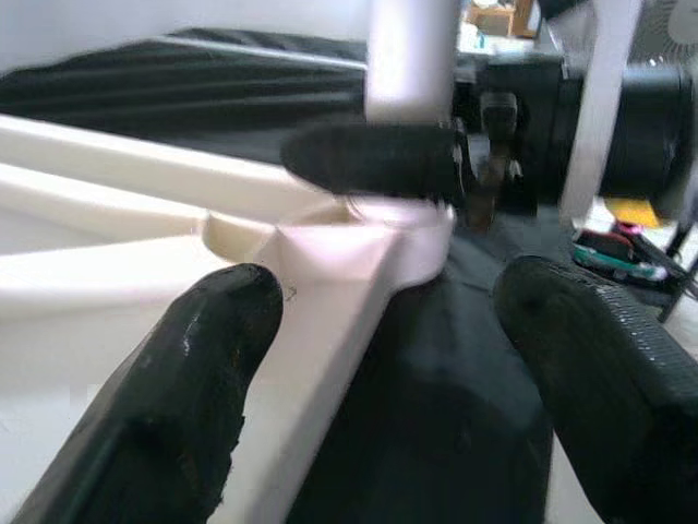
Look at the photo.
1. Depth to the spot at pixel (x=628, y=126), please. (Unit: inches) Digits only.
5.1
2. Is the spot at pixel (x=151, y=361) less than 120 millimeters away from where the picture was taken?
Yes.
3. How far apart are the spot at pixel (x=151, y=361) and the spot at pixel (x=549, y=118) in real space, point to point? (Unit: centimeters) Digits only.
12.9
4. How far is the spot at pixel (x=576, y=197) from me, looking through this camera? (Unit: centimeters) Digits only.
14.3
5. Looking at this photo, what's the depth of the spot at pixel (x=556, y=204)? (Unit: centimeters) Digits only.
15.0
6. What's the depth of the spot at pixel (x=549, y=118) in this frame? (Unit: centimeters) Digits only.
13.7
